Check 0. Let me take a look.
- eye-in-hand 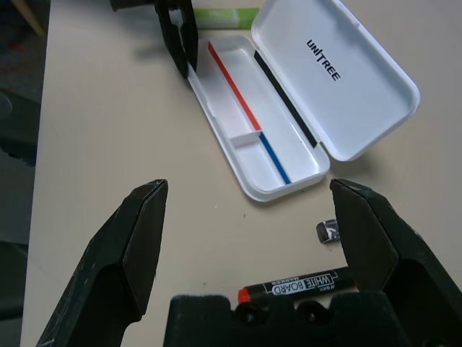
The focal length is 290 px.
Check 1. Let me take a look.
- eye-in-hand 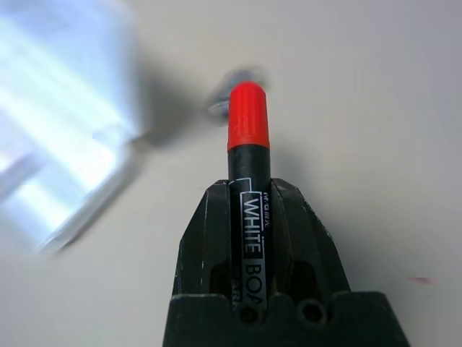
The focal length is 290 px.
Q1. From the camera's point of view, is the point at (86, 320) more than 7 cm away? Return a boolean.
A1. true

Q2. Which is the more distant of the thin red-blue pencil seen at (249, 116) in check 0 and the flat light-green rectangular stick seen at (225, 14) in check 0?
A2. flat light-green rectangular stick

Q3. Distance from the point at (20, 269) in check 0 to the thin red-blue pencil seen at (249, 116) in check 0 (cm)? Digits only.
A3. 34.5

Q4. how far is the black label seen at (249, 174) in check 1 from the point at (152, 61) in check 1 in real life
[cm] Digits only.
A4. 17.6

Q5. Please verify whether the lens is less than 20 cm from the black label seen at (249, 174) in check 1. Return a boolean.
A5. true

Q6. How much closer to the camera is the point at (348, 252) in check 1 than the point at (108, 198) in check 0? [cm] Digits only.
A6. 6.0

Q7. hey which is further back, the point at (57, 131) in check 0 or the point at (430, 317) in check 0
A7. point at (57, 131) in check 0

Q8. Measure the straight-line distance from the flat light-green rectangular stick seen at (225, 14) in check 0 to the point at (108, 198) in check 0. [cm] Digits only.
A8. 28.1

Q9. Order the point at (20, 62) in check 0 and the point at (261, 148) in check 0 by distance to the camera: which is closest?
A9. point at (261, 148) in check 0

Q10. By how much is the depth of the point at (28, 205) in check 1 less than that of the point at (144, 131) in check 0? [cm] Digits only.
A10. 7.8

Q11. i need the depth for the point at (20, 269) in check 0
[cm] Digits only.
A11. 36.0

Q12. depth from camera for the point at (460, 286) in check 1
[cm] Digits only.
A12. 16.7

